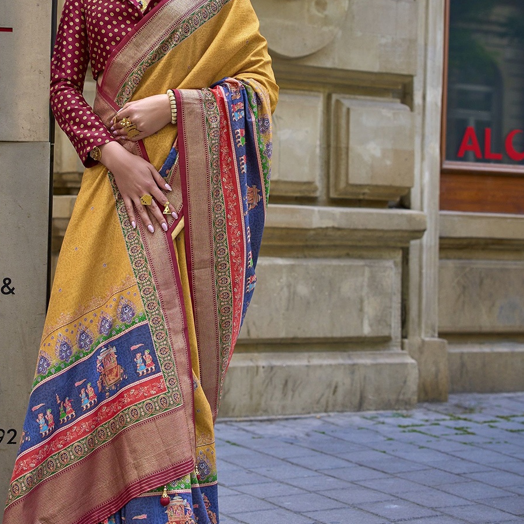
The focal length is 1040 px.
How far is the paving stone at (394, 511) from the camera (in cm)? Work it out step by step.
Edge pixels: (363, 509), (429, 508)
Real size ≈ 26.1 cm
Size in the image = √((429 − 363)² + (509 − 508)²) = 66 px
Depth = focal length × real size / size in the image = 1040 × 26.1 / 66 = 411.3 cm
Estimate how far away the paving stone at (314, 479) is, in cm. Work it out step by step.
Edge pixels: (291, 477), (345, 487)
Real size ≈ 23.9 cm
Size in the image = √((345 − 291)² + (487 − 477)²) = 55 px
Depth = focal length × real size / size in the image = 1040 × 23.9 / 55 = 451.9 cm
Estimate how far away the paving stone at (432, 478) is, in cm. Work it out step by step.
Edge pixels: (405, 472), (457, 483)
Real size ≈ 23.8 cm
Size in the image = √((457 − 405)² + (483 − 472)²) = 53 px
Depth = focal length × real size / size in the image = 1040 × 23.8 / 53 = 467.0 cm
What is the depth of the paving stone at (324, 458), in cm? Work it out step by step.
Edge pixels: (291, 454), (353, 466)
Real size ≈ 29.6 cm
Size in the image = √((353 − 291)² + (466 − 454)²) = 63 px
Depth = focal length × real size / size in the image = 1040 × 29.6 / 63 = 488.6 cm
